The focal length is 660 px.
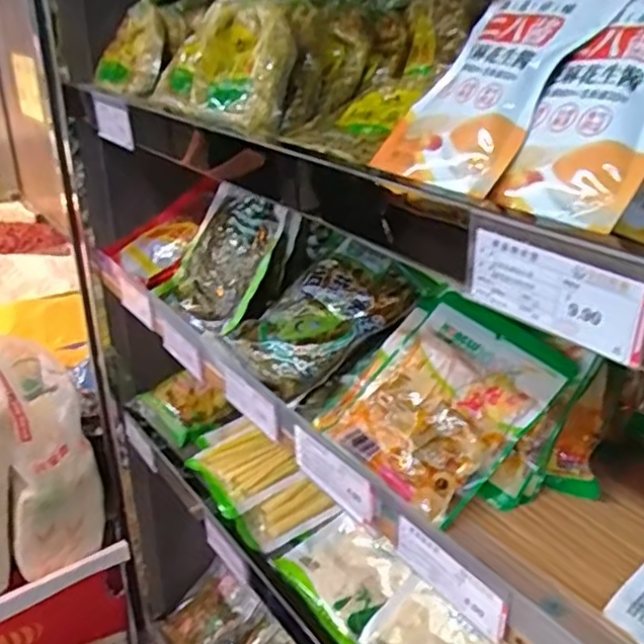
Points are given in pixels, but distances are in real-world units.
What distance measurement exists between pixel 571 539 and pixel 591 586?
3.9 centimetres

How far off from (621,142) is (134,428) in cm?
84.8

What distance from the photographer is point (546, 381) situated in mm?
501

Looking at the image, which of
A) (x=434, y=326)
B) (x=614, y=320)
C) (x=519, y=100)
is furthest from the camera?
(x=434, y=326)

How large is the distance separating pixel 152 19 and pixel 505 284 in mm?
604

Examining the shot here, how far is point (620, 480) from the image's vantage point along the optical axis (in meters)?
0.534

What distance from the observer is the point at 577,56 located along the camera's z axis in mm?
356

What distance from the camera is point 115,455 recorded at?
1152 mm

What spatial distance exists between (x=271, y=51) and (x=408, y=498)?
369 mm

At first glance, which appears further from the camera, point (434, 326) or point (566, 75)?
point (434, 326)

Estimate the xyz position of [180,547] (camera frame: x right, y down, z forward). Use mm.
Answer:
(-264, 422, 1235)

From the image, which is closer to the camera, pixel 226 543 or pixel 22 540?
pixel 226 543

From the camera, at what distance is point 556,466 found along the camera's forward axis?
0.518 meters

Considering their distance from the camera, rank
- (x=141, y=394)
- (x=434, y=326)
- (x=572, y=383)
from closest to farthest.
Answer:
(x=572, y=383)
(x=434, y=326)
(x=141, y=394)

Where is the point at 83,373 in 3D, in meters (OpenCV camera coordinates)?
(-0.470, 0.101, 1.301)

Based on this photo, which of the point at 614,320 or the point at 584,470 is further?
the point at 584,470

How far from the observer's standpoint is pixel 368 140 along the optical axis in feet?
1.538

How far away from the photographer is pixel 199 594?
1227 mm

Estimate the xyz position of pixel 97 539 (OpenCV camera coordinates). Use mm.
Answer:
(-381, 369, 1121)

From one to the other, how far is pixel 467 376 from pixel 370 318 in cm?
12.7

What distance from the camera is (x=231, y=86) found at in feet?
1.882

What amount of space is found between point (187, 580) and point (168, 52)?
943 mm

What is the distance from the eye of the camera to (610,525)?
49.5 cm
